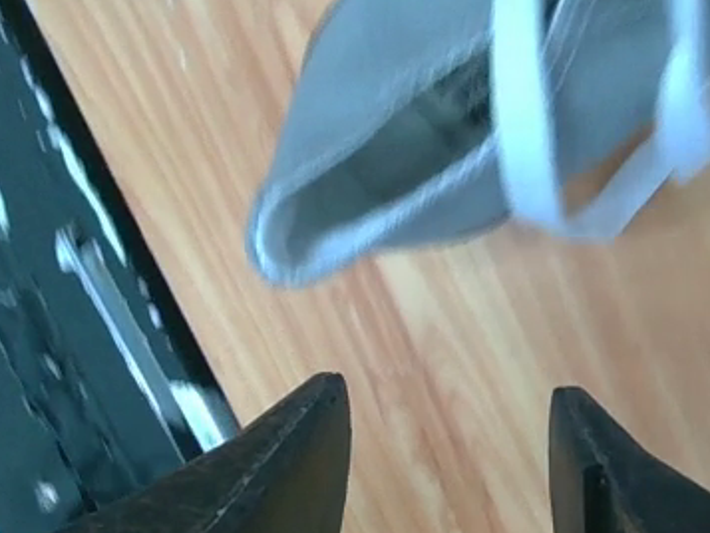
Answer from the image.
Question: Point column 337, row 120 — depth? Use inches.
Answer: I'd say 6.7 inches.

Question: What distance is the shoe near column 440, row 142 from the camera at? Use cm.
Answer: The camera is 16.6 centimetres from the shoe near column 440, row 142.

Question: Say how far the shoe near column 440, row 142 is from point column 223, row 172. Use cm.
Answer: It comes to 10.3 centimetres.

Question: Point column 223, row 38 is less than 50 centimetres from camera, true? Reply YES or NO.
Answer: YES.

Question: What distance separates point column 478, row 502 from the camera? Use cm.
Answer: Roughly 25.8 centimetres.

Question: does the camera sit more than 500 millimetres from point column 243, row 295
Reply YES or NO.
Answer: NO.

